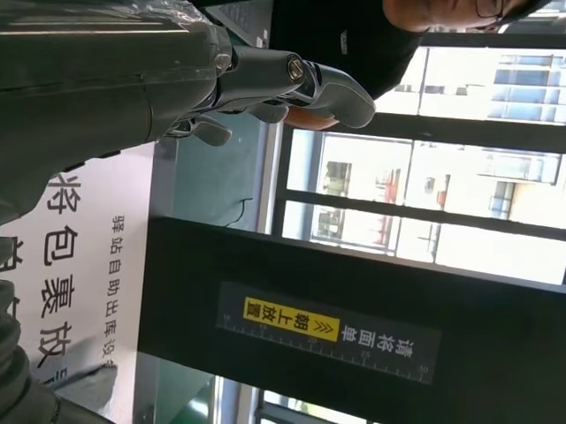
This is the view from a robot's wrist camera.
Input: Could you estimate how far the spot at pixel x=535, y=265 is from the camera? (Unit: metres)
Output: 2.425 m.
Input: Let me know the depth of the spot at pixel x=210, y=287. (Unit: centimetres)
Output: 39.3 cm.
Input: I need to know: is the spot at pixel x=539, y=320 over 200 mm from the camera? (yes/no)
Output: Yes.
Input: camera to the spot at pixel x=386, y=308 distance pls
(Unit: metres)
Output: 0.339 m.
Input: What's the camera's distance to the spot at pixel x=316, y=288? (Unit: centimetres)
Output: 35.9 cm.
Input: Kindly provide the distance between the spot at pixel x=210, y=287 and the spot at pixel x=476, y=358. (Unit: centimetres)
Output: 25.2 cm.
